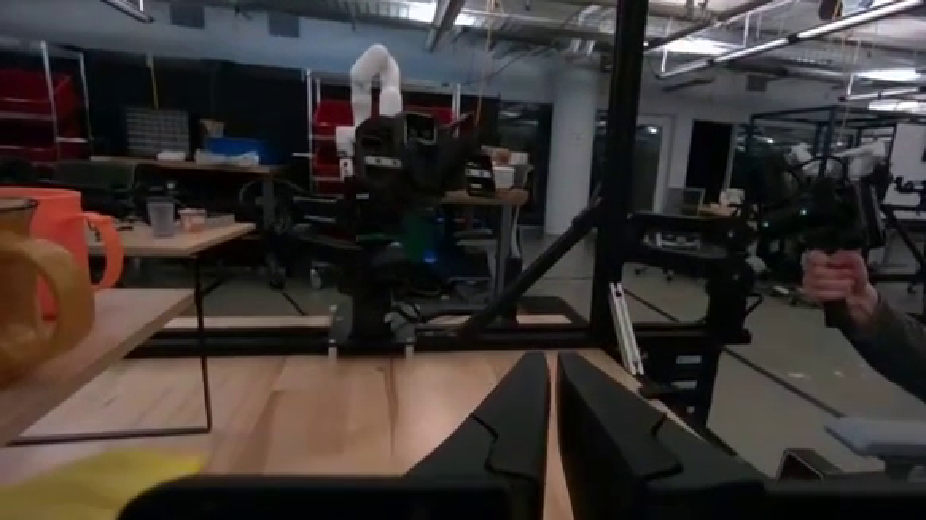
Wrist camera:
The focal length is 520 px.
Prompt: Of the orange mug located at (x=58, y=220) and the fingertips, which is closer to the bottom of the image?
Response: The fingertips are nearer the bottom of the image than the orange mug located at (x=58, y=220).

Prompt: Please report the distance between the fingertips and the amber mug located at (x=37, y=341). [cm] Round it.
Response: I estimate 32 cm.

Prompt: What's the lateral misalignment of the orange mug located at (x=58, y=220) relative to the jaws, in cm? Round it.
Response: 34 cm left, more or less.

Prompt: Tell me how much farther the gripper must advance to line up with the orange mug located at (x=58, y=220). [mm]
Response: 268 mm in the pointing direction.

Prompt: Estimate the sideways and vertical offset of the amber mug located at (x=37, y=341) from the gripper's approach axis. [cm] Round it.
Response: It's 27 cm left and 6 cm down in the gripper's frame.

